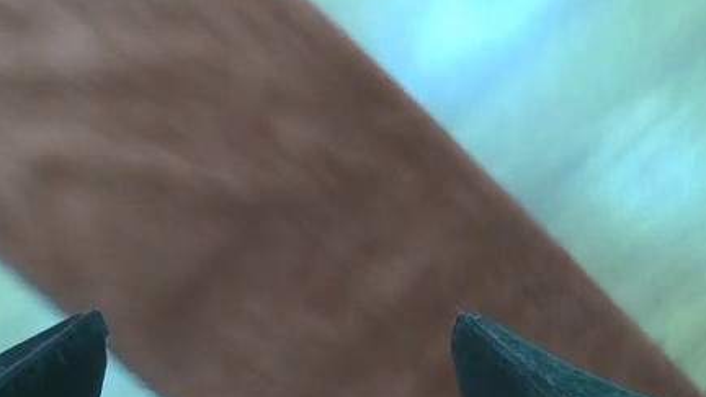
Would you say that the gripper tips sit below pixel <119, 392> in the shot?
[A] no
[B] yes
[A]
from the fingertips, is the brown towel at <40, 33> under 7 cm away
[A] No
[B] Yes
[A]
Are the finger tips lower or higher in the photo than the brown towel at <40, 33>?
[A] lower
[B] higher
[A]
